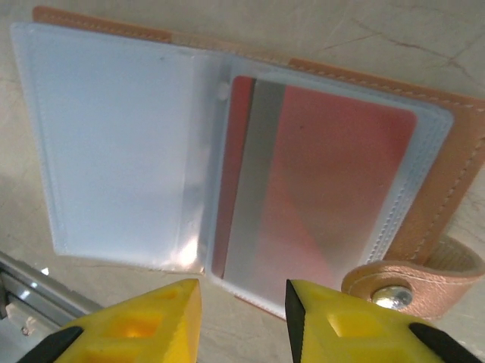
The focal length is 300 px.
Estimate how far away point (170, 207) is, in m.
0.122
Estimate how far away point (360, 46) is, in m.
0.084
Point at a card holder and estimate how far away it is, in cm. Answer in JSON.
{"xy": [152, 160], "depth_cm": 11.3}
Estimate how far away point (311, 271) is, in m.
0.110
